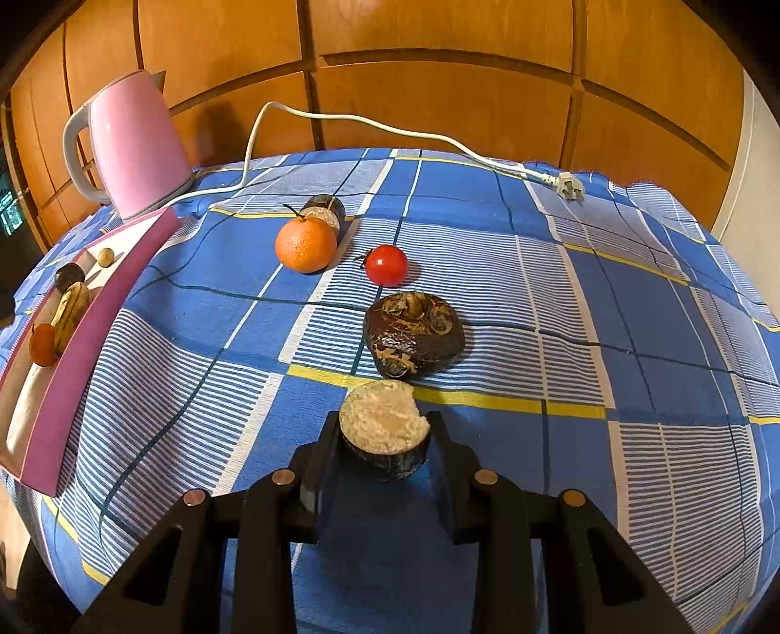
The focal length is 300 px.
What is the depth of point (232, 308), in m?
0.176
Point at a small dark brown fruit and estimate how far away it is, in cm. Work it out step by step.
Location: (413, 333)
Edges: (369, 348), (458, 318)
Span in pixels = √((458 − 369)² + (348 − 318)²) = 94 px
Physical span ≈ 4.4 cm
Depth = focal length × physical span / span in pixels = 300 × 4.4 / 94 = 14.0 cm
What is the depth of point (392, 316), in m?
0.133
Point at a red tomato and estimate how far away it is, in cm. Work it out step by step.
Location: (385, 265)
Edges: (377, 247), (396, 285)
Span in pixels = √((396 − 377)² + (285 − 247)²) = 42 px
Physical span ≈ 2.6 cm
Depth = focal length × physical span / span in pixels = 300 × 2.6 / 42 = 18.6 cm
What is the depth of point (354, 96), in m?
0.330
